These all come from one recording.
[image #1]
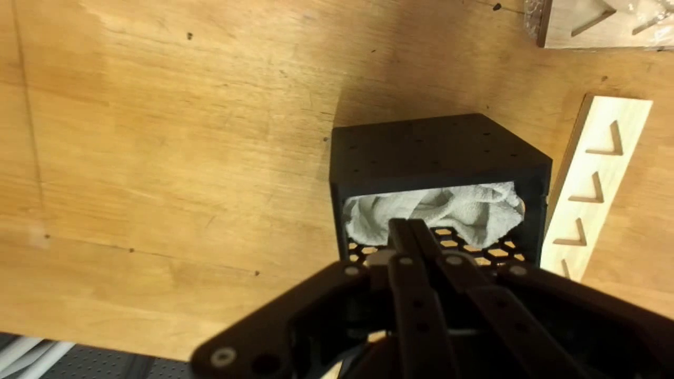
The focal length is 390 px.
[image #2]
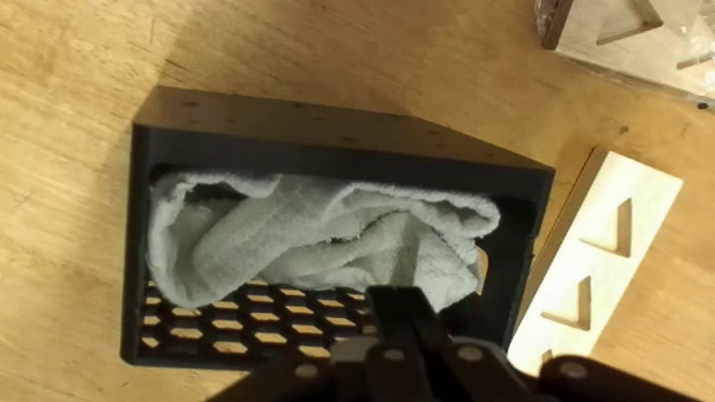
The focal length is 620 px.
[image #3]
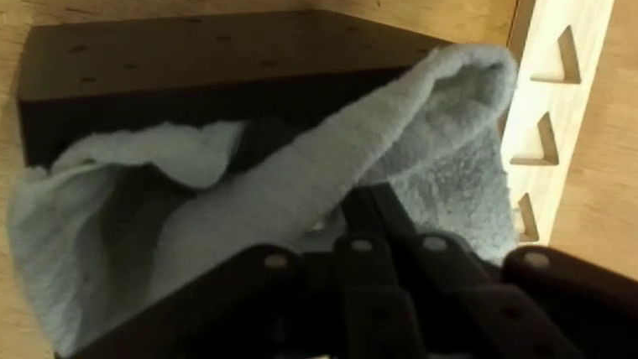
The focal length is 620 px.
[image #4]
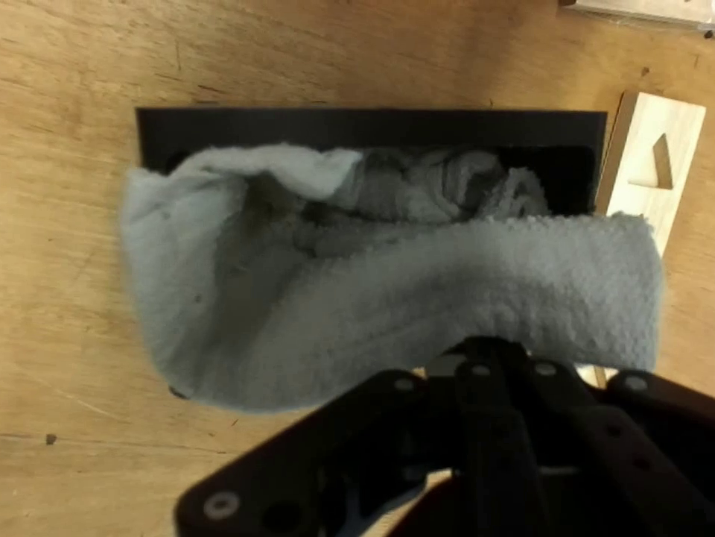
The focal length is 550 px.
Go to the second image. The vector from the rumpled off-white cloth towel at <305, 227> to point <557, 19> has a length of nineteen centimetres.
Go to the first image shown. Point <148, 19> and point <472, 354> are thirty-five centimetres apart.
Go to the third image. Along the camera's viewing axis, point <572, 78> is thirty-six centimetres out.
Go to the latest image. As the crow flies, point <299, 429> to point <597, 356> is eight centimetres.
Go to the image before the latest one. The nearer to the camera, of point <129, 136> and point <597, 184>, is point <129, 136>.
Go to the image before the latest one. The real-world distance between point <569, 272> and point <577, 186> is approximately thirty-one centimetres.
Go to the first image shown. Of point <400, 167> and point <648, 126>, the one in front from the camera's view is point <400, 167>.
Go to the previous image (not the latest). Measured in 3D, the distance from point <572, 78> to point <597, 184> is nine centimetres.
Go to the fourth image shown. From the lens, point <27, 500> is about twenty-nine centimetres away.
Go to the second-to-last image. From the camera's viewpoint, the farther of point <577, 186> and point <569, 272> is point <577, 186>.
